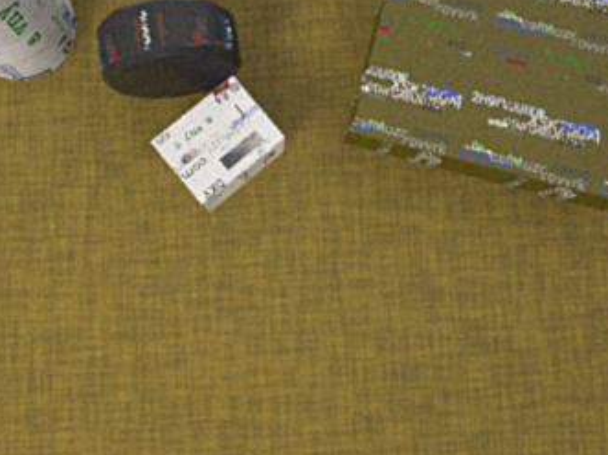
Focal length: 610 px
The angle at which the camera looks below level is 85°.
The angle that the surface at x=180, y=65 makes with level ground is 90°.
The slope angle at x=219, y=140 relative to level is 1°.
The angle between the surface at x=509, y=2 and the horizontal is 0°.
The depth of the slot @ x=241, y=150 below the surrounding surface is 2 centimeters.
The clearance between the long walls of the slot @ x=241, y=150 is 1 centimeter.
